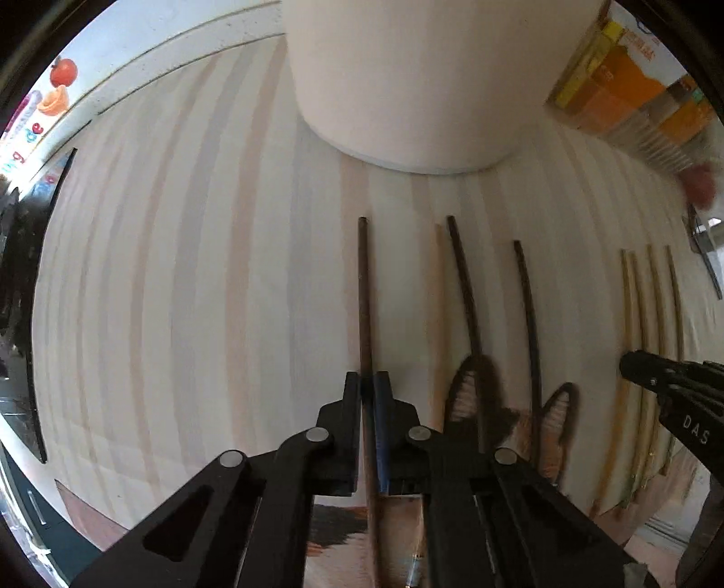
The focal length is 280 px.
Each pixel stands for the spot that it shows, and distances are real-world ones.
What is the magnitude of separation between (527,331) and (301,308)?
139 millimetres

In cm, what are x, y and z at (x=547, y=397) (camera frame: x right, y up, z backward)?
(12.2, -6.1, -14.9)

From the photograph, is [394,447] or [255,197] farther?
[255,197]

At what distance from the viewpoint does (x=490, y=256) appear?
16.1 centimetres

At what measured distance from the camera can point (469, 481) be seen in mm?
61

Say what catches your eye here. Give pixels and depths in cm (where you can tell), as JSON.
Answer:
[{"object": "white container", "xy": [407, 81]}, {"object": "dark chopstick", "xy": [364, 289], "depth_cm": 15.1}]

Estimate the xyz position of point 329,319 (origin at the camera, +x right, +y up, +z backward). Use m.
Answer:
(-0.020, -0.007, -0.151)

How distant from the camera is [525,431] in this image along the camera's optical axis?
0.145 metres

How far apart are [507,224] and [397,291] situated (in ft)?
0.304

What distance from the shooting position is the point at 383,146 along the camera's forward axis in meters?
0.149

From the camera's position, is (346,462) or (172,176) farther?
(172,176)

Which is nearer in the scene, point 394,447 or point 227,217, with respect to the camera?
point 394,447

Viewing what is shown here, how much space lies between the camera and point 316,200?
0.161 meters

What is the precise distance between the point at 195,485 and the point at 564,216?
0.265 meters

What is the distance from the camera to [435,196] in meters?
0.165

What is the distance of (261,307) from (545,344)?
180mm

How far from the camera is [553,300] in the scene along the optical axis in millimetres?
158

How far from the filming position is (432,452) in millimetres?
73
